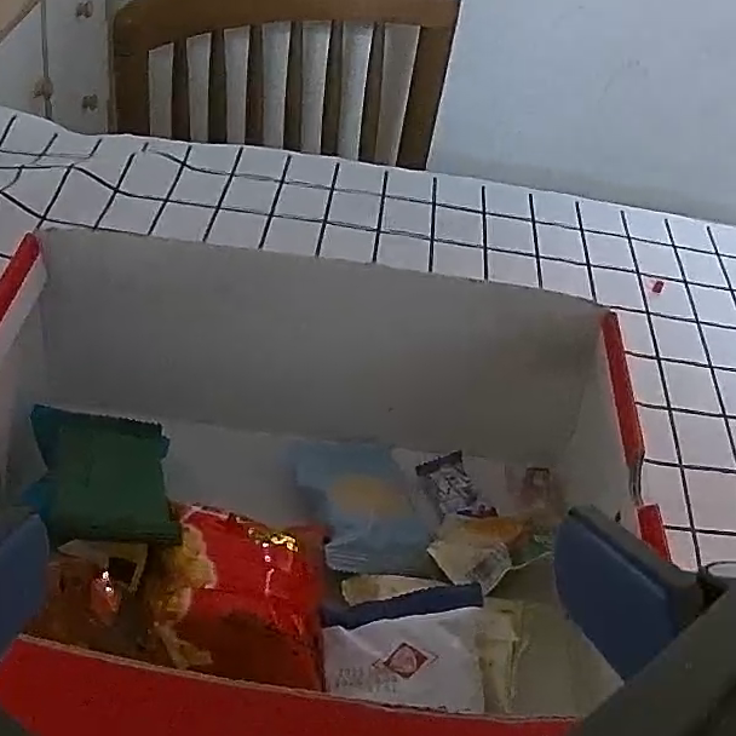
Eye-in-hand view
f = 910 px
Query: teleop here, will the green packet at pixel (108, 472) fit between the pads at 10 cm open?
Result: Yes.
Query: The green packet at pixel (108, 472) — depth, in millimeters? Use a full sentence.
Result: Relative to the camera, the green packet at pixel (108, 472) sits at a depth of 370 mm.
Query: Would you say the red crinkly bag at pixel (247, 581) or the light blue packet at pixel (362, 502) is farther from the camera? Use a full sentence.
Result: Given the red crinkly bag at pixel (247, 581) and the light blue packet at pixel (362, 502), the farther one from the lens is the light blue packet.
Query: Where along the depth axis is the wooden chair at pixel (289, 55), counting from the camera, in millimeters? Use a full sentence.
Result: The distance from the camera to the wooden chair at pixel (289, 55) is 1110 mm.
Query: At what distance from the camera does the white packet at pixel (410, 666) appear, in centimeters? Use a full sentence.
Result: In camera coordinates, the white packet at pixel (410, 666) has a depth of 32.3 cm.
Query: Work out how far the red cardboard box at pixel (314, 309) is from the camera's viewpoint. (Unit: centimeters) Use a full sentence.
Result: From the viewpoint of this photo, the red cardboard box at pixel (314, 309) is 43.0 cm away.
